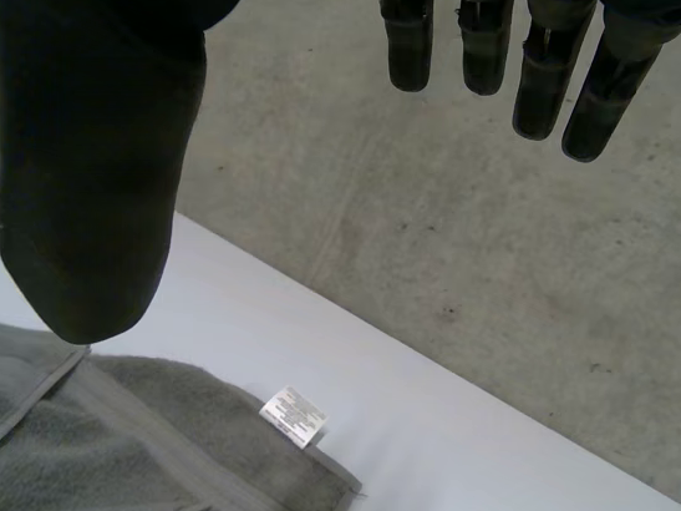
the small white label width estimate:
0.044 metres
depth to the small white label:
0.392 metres
